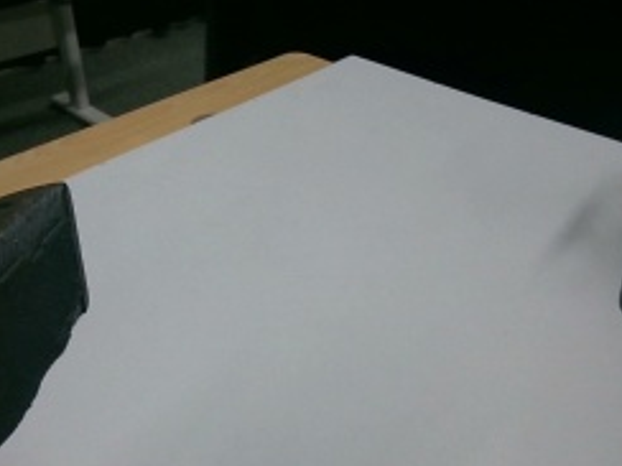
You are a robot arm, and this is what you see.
Along the camera's viewing axis, the surface at (383, 255) is 16.5 in out.
Measured from the camera, the surface at (600, 355) is 13.9 in away.
The photo places the surface at (98, 329) at a depth of 13.3 in.
Measured from the camera, the surface at (47, 426) is 11.2 in away.
Of the surface at (268, 138) and the surface at (192, 342), the more remote from the camera is the surface at (268, 138).
In the real scene, the surface at (600, 355) and the surface at (192, 342) are separated by 10.2 in, point to point.
